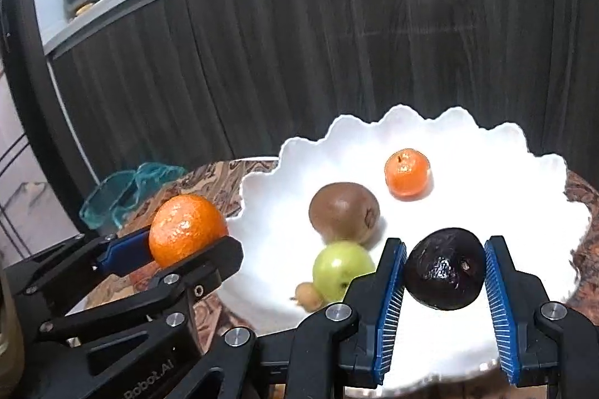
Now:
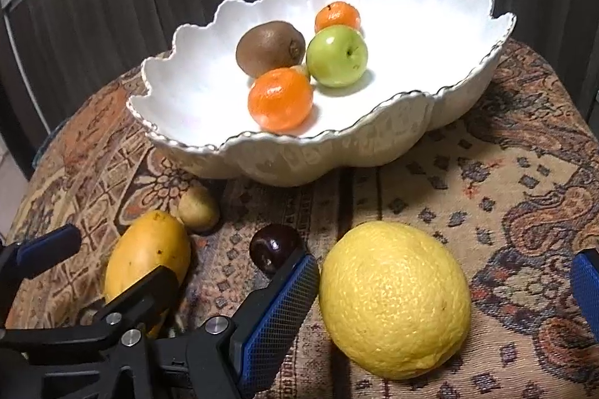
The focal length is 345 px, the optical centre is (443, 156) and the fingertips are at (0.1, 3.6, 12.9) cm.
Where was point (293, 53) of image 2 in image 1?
[368, 221]
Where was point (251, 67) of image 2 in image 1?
[326, 232]
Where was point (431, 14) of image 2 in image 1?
[501, 161]
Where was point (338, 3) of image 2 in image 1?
[407, 152]
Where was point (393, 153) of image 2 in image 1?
[479, 374]
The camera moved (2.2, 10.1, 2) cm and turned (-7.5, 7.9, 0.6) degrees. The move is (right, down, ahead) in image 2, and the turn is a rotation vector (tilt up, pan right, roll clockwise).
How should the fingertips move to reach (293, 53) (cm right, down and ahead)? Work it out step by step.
Same point in image 1: (368, 221)
Lens distortion: too large to triangulate
Depth by eye: about 24.6 cm
Right of the camera: about -12.0 cm
Down from the camera: about -8.2 cm
From the fingertips = (right, down, depth) - fingertips = (-12.0, -8.2, 24.6) - (0.1, 3.6, 12.9) = (-12.1, -11.8, 11.7) cm
Would the fingertips close on that exact spot? no
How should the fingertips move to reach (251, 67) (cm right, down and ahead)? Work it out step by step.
Same point in image 1: (326, 232)
Lens distortion: too large to triangulate
Depth by eye: about 23.8 cm
Right of the camera: about -15.3 cm
Down from the camera: about -7.1 cm
From the fingertips = (right, down, depth) - fingertips = (-15.3, -7.1, 23.8) - (0.1, 3.6, 12.9) = (-15.4, -10.7, 10.9) cm
Would the fingertips close on that exact spot? no
